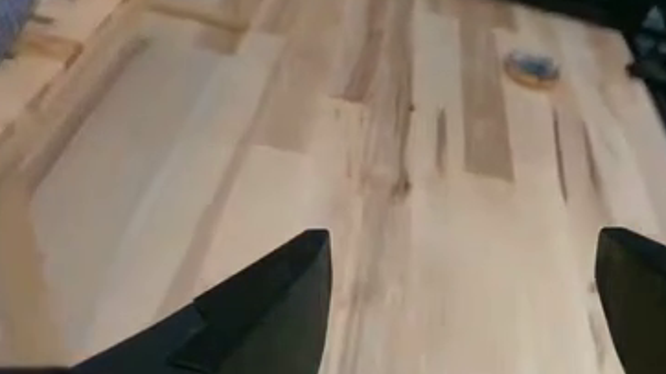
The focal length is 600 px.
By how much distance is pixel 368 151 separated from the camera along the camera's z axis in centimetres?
49.5

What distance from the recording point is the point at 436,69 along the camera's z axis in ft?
1.980

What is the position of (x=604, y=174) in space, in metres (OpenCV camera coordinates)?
(0.252, -0.012, 0.529)

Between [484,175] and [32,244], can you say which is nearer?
[32,244]

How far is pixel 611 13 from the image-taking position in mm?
740

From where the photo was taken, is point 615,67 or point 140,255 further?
point 615,67

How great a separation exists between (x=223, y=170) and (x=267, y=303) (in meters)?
0.385

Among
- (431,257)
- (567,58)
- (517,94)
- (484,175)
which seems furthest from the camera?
(567,58)

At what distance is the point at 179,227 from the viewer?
409 millimetres

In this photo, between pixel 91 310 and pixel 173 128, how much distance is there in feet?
0.544

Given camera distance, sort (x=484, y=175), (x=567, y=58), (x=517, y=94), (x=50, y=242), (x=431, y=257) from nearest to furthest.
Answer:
1. (x=50, y=242)
2. (x=431, y=257)
3. (x=484, y=175)
4. (x=517, y=94)
5. (x=567, y=58)

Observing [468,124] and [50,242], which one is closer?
[50,242]

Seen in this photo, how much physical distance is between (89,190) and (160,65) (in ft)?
0.506

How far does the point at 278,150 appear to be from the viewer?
47.8 centimetres

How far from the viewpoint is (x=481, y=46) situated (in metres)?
0.652

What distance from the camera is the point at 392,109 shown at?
0.542 m

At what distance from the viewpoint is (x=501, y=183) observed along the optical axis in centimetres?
49.7

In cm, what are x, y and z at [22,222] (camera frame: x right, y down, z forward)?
(-11.4, 1.3, 23.4)

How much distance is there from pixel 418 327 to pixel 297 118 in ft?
0.693

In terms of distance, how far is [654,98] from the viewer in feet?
2.110

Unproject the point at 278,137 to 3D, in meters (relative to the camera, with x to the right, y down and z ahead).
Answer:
(-0.042, -0.041, 0.488)

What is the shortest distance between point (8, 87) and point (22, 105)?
1.2 centimetres

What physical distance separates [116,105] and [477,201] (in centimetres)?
29.4
